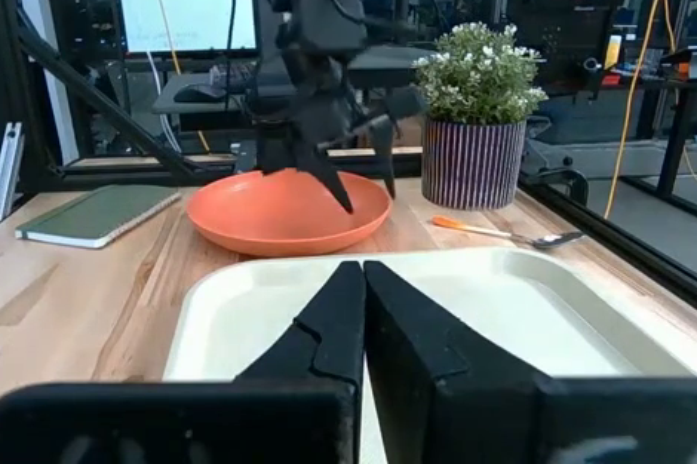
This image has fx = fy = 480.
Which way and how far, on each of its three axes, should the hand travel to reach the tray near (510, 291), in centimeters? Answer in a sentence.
The move is 18 centimeters to the right, 20 centimeters down and 32 centimeters forward.

